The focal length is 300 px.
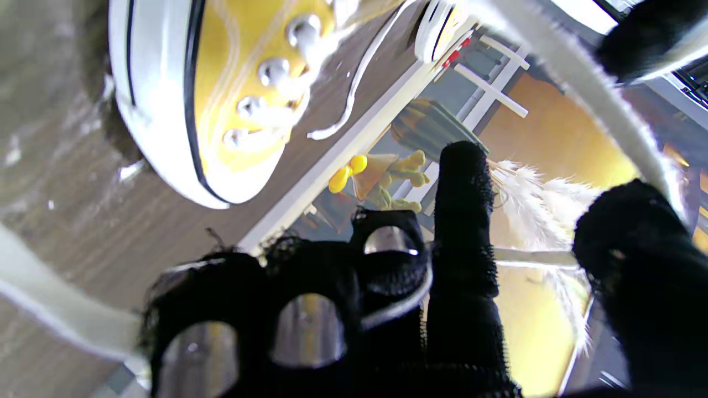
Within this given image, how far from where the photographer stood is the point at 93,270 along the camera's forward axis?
19.6 centimetres

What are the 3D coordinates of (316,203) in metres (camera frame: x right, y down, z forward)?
(-0.054, -0.001, 0.471)

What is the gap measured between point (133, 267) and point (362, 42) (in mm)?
286

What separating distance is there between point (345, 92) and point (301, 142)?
0.08 metres

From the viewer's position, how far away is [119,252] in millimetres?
206

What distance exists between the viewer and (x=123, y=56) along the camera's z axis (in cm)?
11.0

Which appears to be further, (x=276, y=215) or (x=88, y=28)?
(x=276, y=215)

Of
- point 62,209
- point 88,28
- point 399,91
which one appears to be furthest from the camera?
point 399,91

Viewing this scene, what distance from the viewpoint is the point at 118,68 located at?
11.3 centimetres

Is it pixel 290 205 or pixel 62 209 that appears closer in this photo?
pixel 62 209

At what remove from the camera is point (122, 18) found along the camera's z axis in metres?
0.10

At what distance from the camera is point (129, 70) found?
11.3cm

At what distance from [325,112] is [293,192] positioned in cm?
13.8

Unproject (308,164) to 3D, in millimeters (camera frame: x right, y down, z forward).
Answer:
(-63, -58, 446)

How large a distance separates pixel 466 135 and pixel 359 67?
0.28 m

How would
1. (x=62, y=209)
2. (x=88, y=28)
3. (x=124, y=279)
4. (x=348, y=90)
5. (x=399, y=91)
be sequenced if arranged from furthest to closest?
(x=399, y=91), (x=348, y=90), (x=124, y=279), (x=62, y=209), (x=88, y=28)

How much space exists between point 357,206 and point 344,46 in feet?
0.83

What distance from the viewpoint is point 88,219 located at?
16.0 centimetres

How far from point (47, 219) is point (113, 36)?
9.4cm

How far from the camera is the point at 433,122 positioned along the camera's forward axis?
1.761 feet

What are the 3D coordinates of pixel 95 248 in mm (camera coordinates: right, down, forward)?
(-156, 27, 182)

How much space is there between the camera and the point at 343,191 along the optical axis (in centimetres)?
48.3

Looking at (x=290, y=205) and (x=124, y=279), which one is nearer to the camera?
(x=124, y=279)
